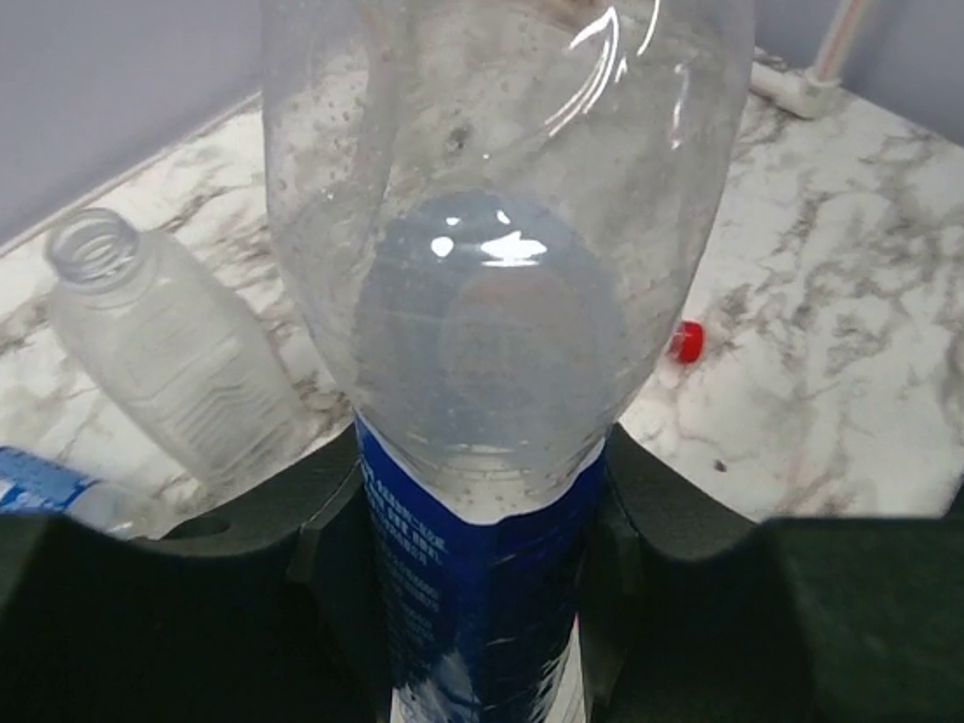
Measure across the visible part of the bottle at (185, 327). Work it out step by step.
Physical size ≈ 7.7 cm
Edge pixels: (112, 400), (225, 288)
Size in the image = √((225 - 112)² + (400 - 288)²) = 159 px
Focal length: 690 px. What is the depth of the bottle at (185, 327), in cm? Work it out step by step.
Distance from the camera = focal length · physical size / size in the image = 690 · 7.7 / 159 = 33.4 cm
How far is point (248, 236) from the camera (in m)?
0.598
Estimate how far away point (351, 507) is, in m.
0.087
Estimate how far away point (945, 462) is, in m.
0.499
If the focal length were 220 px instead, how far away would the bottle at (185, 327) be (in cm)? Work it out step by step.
Distance from the camera = focal length · physical size / size in the image = 220 · 7.7 / 159 = 10.7 cm
